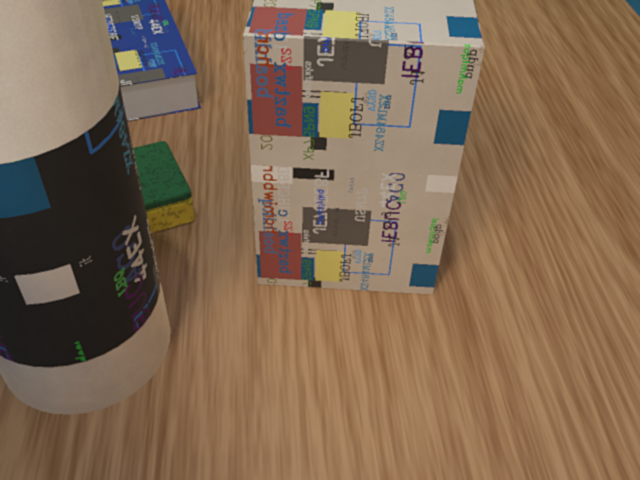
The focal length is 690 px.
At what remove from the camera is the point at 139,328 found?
12.88 inches

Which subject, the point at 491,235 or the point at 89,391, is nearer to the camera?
the point at 89,391

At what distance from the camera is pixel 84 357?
12.27 inches

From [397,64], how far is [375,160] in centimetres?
5.3

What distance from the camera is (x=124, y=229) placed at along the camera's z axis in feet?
0.947

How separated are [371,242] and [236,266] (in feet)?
0.291

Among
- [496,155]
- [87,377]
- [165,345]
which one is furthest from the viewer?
[496,155]

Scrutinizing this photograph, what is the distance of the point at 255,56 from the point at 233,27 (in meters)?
0.347

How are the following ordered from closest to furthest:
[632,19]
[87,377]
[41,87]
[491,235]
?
[41,87], [87,377], [491,235], [632,19]

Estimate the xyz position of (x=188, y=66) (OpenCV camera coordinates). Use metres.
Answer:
(-0.098, -0.129, 0.514)

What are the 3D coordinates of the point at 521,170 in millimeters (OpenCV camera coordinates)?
(142, -49, 485)

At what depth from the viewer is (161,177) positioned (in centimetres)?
43.0

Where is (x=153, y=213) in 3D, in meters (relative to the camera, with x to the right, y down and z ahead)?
(-0.101, -0.016, 0.419)

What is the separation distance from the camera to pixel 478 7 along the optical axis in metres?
0.662

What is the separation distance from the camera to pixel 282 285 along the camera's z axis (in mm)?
402

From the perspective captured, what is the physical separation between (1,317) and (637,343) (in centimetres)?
32.2

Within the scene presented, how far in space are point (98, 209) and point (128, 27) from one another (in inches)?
13.14

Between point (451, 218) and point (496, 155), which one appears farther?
point (496, 155)

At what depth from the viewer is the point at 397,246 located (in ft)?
1.226

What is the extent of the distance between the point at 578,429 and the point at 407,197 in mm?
142

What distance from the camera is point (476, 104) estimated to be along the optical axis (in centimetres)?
54.3

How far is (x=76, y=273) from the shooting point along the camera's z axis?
0.912 feet
